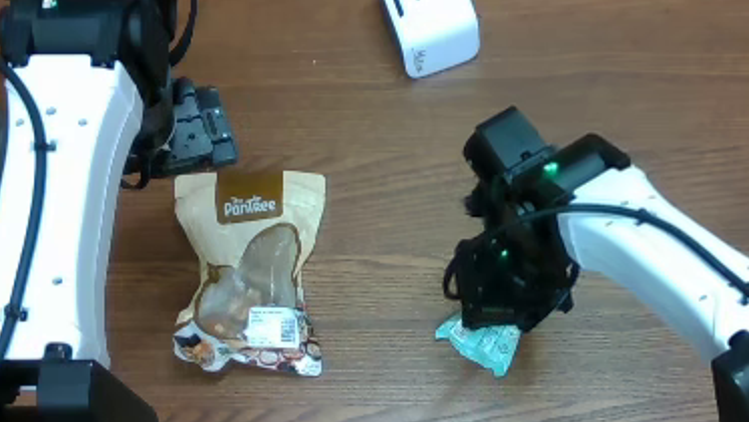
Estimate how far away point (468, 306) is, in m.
0.772
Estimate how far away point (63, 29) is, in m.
0.516
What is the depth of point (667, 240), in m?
0.557
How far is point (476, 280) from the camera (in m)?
0.786
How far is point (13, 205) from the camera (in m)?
0.477
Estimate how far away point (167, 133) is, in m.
0.669
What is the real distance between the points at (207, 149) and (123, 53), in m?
0.193
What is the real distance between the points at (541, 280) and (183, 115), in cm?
31.1
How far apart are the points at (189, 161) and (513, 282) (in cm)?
27.6
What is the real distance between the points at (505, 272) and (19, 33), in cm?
40.3
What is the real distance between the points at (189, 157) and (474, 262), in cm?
25.2
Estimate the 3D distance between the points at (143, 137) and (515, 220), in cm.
27.1
